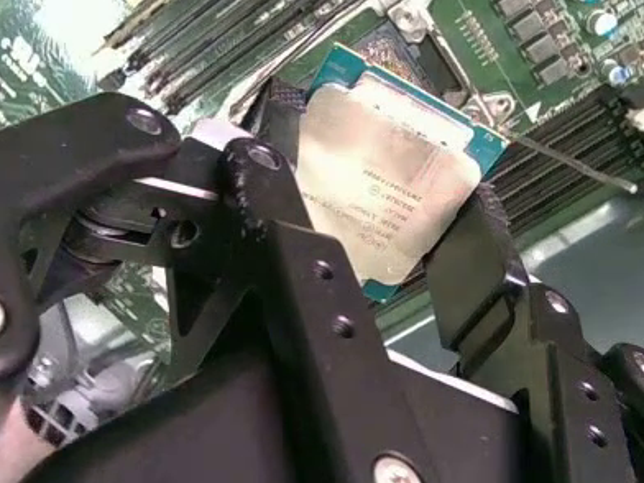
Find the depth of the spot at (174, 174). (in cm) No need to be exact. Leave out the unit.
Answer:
11
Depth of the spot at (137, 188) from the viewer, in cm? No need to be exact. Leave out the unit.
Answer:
10
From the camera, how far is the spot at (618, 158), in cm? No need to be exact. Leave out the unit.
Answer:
26
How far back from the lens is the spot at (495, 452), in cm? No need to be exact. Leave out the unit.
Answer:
9
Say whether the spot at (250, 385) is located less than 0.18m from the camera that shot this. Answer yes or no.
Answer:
Yes.
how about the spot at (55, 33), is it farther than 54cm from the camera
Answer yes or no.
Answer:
No.
